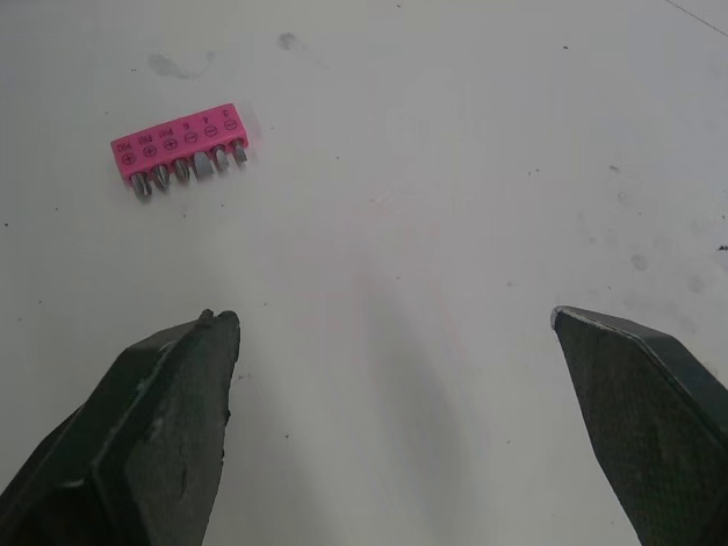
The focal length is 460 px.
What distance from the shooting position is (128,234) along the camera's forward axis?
16.3 cm

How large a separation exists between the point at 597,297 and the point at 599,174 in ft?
0.196

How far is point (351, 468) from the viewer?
14.4 centimetres

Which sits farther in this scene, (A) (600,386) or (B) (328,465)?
(B) (328,465)

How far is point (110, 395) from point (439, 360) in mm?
118

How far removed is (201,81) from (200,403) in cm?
15.9

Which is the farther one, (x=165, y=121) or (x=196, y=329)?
(x=165, y=121)

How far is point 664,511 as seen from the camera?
6.4 centimetres

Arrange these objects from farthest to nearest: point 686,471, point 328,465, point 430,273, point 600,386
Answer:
1. point 430,273
2. point 328,465
3. point 600,386
4. point 686,471

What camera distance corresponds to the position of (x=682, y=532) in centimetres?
6.1

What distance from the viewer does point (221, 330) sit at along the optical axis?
0.089 meters

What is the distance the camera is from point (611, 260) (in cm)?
19.1

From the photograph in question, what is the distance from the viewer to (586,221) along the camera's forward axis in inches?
7.69

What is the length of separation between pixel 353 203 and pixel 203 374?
0.115 metres

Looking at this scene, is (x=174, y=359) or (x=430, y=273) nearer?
(x=174, y=359)

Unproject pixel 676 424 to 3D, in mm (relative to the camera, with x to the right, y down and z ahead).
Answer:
(43, 21, 62)

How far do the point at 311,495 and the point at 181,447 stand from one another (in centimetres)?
8.4

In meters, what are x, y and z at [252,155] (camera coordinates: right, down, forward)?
(-0.044, -0.047, 0.182)

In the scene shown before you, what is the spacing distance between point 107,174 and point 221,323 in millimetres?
115

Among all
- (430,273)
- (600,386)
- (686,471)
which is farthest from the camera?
(430,273)

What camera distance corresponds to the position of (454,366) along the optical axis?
0.161 metres

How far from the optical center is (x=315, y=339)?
0.159 m

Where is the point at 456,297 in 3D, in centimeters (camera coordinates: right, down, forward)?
(3.5, 0.9, 17.2)
